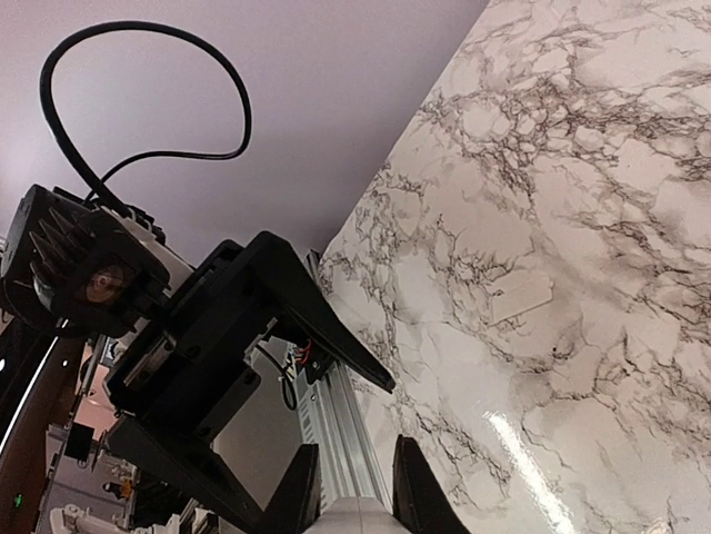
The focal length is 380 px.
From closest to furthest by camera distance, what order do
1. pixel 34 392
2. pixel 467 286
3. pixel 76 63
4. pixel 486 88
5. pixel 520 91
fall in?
1. pixel 467 286
2. pixel 520 91
3. pixel 486 88
4. pixel 76 63
5. pixel 34 392

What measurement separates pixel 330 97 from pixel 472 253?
422 mm

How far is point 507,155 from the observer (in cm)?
38.0

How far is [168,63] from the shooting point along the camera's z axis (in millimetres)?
550

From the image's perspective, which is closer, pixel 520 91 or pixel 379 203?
pixel 520 91

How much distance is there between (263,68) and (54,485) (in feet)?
12.174

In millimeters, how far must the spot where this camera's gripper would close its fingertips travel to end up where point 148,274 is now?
95

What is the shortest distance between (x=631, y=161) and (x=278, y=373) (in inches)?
24.64

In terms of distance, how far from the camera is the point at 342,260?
0.637 metres

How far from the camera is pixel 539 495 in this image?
204mm

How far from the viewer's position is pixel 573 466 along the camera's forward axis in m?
0.194

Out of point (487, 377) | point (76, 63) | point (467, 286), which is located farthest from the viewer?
point (76, 63)

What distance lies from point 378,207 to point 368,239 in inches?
2.28

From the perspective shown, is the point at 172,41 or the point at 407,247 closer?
the point at 407,247

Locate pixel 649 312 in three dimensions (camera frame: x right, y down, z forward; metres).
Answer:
(0.195, 0.031, 0.193)

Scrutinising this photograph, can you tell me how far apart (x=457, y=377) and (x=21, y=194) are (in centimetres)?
84.9

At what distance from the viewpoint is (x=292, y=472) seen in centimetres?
7.6

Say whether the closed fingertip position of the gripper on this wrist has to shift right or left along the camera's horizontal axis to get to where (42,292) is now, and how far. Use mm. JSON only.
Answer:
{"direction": "left", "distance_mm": 94}

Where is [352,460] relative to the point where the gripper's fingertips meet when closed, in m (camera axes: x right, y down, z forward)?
(0.004, 0.167, 0.297)

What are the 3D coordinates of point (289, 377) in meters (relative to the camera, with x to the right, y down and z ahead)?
(-0.096, 0.190, 0.622)

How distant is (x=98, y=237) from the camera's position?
9.8cm

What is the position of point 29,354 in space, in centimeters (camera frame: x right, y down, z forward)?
(-383.0, 108.5, 343.2)

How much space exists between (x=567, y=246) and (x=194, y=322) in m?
0.272

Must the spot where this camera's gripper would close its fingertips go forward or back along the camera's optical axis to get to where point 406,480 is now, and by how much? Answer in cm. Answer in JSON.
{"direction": "back", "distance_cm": 2.2}

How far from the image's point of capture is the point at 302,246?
768 mm

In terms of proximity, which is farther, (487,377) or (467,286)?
(467,286)

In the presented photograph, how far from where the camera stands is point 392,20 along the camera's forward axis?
595mm
